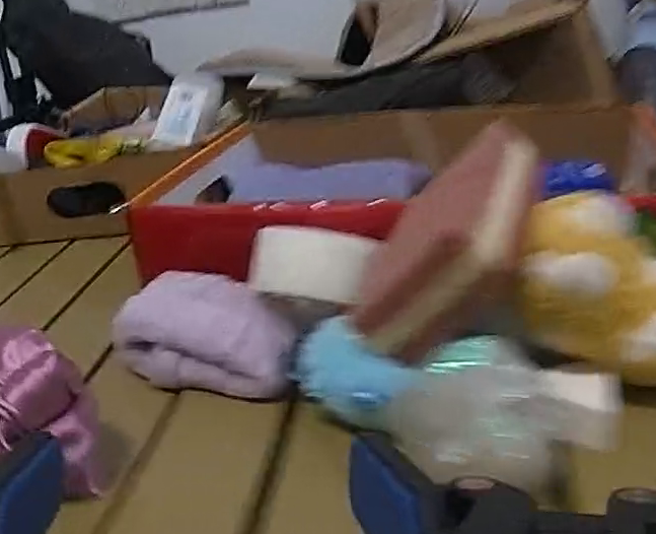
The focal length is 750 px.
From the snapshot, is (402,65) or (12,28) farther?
(12,28)

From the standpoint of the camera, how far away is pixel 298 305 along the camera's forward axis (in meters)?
0.349

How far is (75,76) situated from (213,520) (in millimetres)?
800

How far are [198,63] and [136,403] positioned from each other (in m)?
0.892

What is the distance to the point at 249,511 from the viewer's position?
10.94 inches

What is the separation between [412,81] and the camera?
2.082 ft

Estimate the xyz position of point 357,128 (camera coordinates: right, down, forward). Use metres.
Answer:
(0.025, -0.110, 0.599)

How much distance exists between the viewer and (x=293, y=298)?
1.137 feet

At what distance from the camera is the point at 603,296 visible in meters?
0.283

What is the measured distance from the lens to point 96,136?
677 mm

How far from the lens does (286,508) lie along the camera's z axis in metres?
0.279

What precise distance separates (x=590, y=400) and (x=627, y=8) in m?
0.926

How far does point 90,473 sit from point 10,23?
82.9cm

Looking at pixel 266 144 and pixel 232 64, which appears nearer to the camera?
pixel 266 144

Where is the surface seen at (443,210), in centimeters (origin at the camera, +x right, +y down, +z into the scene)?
(4.7, -2.3, 30.3)

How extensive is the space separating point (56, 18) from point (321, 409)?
80.1 cm

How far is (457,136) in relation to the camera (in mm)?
585

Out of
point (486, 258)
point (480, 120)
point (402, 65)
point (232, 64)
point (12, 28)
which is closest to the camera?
point (486, 258)

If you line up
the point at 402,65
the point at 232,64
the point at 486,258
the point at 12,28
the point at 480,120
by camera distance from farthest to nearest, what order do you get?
the point at 12,28, the point at 232,64, the point at 402,65, the point at 480,120, the point at 486,258

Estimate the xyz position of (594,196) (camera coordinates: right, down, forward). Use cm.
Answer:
(11.1, -2.9, 29.7)

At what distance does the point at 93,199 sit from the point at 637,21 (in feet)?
1.901

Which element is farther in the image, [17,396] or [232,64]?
[232,64]

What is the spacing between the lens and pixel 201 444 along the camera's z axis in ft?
1.054
